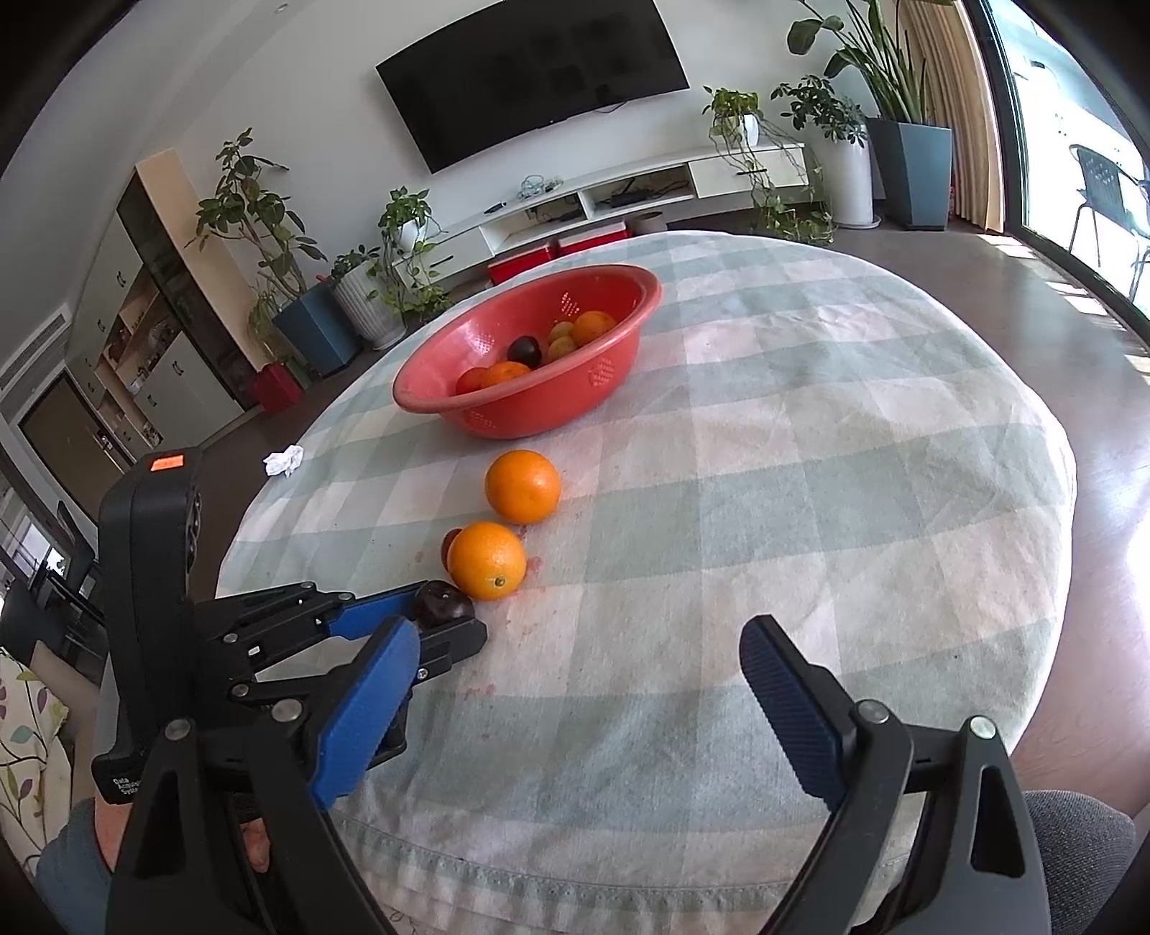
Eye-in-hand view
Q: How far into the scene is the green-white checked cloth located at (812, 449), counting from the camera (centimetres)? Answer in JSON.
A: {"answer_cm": 19.6}
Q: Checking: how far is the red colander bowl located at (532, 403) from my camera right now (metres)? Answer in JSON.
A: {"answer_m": 0.240}
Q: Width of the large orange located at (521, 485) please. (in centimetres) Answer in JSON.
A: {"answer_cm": 3.8}
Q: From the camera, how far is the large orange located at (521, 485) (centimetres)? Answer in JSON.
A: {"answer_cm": 21.3}
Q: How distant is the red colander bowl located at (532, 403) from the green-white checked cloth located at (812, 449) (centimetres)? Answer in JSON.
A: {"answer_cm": 15.1}
